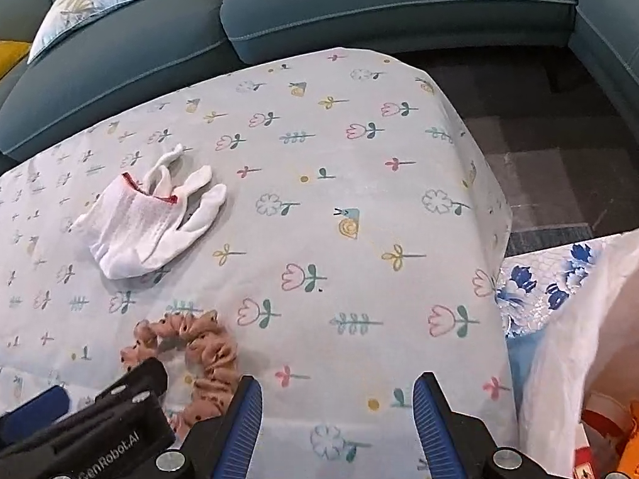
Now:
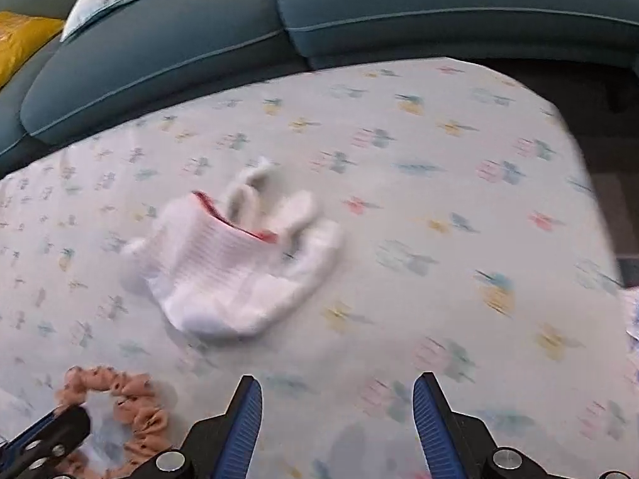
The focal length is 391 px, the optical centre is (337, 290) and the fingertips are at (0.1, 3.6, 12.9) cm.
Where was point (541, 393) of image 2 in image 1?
[384, 298]
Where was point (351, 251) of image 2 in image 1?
[237, 205]
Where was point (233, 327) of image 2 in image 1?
[144, 268]
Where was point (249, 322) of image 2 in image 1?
[156, 263]
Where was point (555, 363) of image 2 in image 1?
[397, 272]
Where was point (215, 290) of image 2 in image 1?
[134, 244]
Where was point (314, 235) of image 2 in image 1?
[207, 195]
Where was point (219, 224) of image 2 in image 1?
[138, 194]
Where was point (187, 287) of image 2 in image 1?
[116, 246]
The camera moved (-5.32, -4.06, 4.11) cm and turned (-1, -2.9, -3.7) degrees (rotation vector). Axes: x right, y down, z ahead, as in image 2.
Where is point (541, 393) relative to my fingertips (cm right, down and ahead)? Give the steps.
Same point in image 1: (384, 298)
Lens distortion: too large to triangulate
Estimated depth ≈ 14.5 cm
Right of the camera ≈ 8.7 cm
Down from the camera ≈ 4.4 cm
Offset = (right, down, depth) - fingertips = (8.7, 4.4, 14.5) - (0.1, 3.6, 12.9) = (8.6, 0.8, 1.6) cm
If I closed now, would that point be between the fingertips? no
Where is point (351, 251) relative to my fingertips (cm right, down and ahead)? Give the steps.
Same point in image 1: (237, 205)
Lens distortion: small
Without the rotation = (237, 205) rotated by (1, 2.9, 3.7) degrees = (263, 193)
Parallax in x = 263 - 351 = -88 px
Pixels from centre = 263 - 337 = -74 px
Depth = (focal length · move right - pixels from centre · move ahead) / parallax = (391 · (-5.32) - (-74) · 4.11) / (-88) = (-2080.12 - (-304.14)) / (-88) = -1775.98 / (-88) = 20.2 cm
Right of the camera = (x - centre x) · depth / focal length = (351 - 337) · 20.2 / 391 = 0.7 cm
Down from the camera = (y - centre y) · depth / focal length = (251 - 290) · 20.2 / 391 = -2.0 cm
Offset = (right, down, depth) - fingertips = (0.7, -2.0, 20.2) - (0.1, 3.6, 12.9) = (0.6, -5.6, 7.3) cm
If I closed now, would that point be between the fingertips? no
